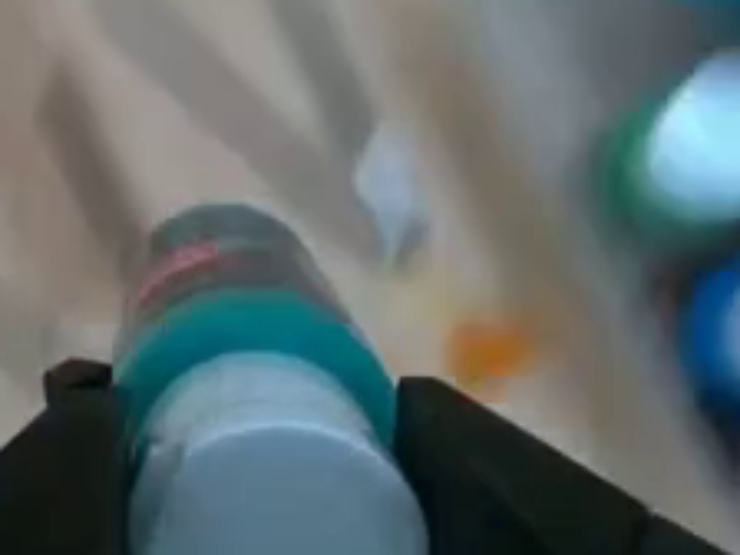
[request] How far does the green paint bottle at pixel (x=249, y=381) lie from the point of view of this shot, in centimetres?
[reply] 10.1 cm.
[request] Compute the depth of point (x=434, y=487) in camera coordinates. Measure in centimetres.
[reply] 9.1 cm.
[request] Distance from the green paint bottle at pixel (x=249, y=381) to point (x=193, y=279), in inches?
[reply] 1.3 in.
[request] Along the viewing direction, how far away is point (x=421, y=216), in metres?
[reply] 0.335 m.
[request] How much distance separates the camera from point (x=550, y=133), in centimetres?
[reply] 33.6 cm.
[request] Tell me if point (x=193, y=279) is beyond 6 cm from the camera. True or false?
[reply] True.
